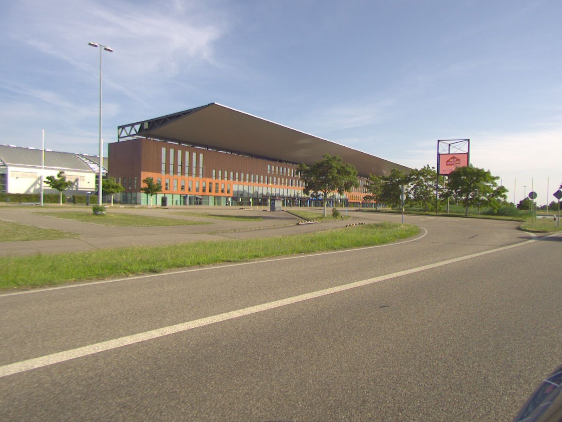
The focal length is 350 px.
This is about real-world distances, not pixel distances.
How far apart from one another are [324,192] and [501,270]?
40.9 m

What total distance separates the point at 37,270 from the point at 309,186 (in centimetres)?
4445

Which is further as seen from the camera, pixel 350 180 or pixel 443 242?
pixel 350 180

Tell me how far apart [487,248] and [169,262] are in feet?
38.9

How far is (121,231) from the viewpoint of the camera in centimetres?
2520

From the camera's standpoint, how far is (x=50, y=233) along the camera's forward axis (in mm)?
22591

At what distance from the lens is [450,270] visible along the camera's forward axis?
8.78 m

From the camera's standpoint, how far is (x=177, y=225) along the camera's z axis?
32583 millimetres

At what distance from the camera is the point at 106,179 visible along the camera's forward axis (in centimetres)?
7134

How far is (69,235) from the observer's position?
22039 millimetres

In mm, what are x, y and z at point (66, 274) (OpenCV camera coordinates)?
(-4679, 1337, 7520)

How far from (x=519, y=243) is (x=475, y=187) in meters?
49.8

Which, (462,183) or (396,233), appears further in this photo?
(462,183)

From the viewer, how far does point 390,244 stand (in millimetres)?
15451

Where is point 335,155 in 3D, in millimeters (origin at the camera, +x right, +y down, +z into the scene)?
(7543, -7332, 48203)

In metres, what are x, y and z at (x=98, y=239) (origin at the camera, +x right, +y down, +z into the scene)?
(-11.09, 1.65, 21.01)

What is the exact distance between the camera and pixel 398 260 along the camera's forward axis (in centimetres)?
1046

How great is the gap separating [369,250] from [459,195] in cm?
6266

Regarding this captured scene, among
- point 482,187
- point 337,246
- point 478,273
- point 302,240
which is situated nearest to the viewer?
point 478,273

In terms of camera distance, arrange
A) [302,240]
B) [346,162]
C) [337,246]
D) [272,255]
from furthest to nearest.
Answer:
[346,162], [302,240], [337,246], [272,255]

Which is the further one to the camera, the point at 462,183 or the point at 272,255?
the point at 462,183

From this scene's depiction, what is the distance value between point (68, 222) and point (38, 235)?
9.57m

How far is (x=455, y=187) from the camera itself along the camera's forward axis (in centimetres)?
6728
